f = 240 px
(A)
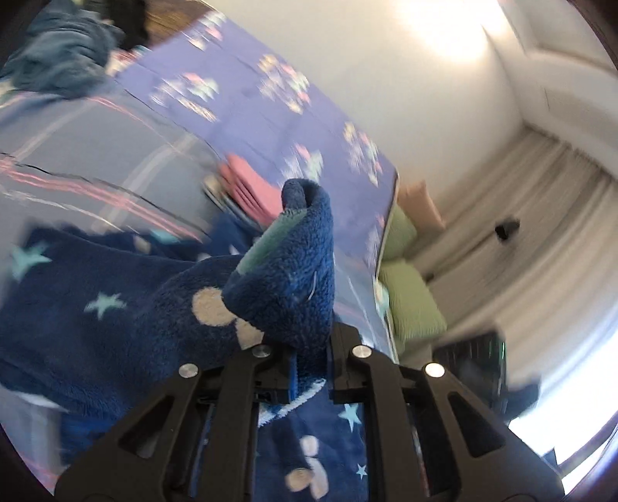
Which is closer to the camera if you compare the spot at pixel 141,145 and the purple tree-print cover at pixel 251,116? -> spot at pixel 141,145
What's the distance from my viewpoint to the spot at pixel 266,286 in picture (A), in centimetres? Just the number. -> 7.7
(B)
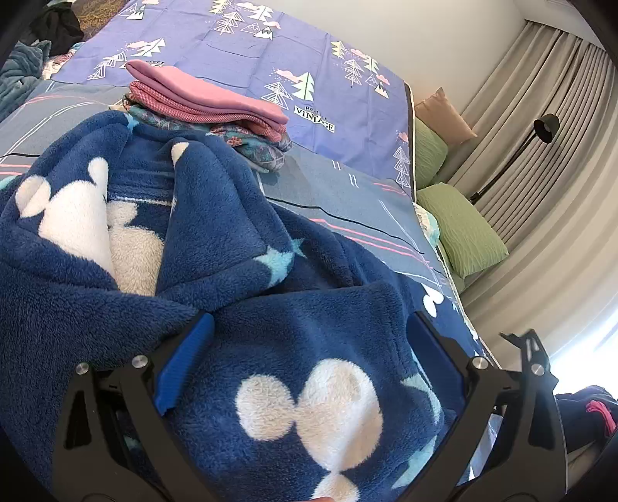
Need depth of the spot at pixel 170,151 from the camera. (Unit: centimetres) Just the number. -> 17.3
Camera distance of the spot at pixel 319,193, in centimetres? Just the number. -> 29.4
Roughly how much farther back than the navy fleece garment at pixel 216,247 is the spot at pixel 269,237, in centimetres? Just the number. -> 2.0
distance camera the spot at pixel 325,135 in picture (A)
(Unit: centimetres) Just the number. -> 110.3
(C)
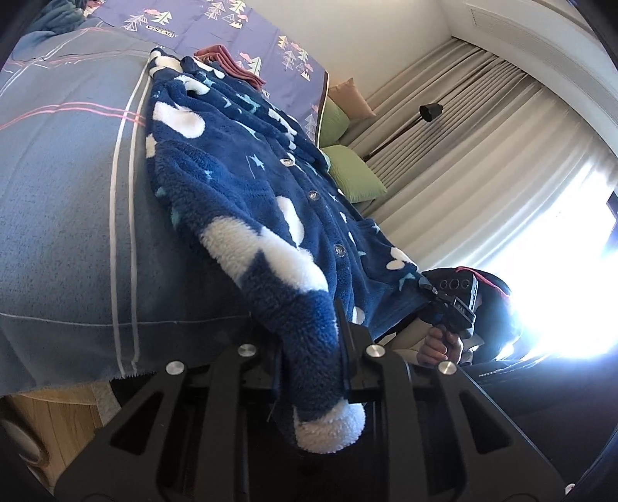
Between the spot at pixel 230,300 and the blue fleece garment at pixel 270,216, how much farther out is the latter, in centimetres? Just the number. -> 4.1
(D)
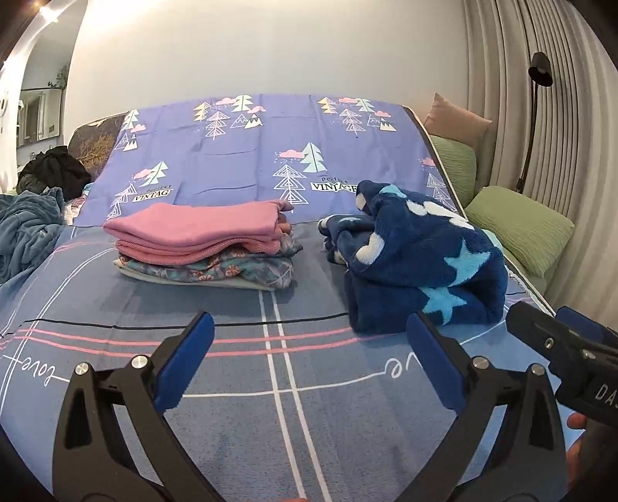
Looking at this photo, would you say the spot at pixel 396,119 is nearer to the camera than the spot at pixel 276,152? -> nope
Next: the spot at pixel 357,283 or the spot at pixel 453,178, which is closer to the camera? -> spot at pixel 357,283
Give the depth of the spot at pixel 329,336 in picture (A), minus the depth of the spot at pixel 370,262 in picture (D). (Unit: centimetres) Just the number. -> -10.5
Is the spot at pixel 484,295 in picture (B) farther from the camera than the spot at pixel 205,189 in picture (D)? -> yep
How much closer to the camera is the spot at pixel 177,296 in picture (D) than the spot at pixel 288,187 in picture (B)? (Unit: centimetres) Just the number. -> 4.5
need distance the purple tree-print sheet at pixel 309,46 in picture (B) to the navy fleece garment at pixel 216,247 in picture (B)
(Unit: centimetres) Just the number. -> 104.6
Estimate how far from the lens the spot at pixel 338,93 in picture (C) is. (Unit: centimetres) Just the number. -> 149.0
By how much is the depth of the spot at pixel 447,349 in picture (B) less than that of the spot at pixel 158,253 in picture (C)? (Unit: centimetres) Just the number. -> 5.1
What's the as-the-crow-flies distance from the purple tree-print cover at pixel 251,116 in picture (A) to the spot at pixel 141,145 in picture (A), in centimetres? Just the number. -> 59.5
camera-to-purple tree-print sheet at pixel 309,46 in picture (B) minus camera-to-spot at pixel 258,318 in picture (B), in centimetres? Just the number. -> 63.5
